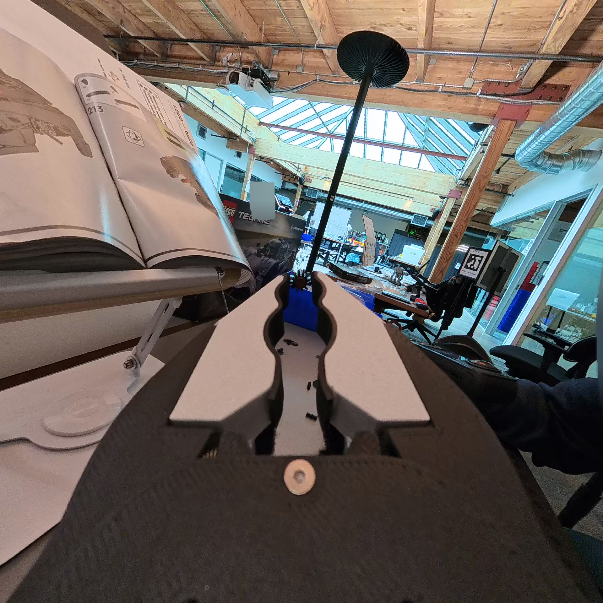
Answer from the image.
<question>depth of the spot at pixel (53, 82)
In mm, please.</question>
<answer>198 mm.</answer>
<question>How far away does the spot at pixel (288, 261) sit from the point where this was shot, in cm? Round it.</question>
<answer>78 cm.</answer>
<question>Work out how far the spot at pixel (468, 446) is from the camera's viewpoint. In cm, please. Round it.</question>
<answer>6 cm.</answer>
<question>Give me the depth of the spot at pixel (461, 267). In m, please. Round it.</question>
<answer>2.62 m.</answer>
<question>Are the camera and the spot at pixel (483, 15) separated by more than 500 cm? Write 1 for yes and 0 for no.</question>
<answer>0</answer>
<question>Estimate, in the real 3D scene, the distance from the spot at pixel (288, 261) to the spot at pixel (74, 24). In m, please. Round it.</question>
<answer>0.57 m.</answer>
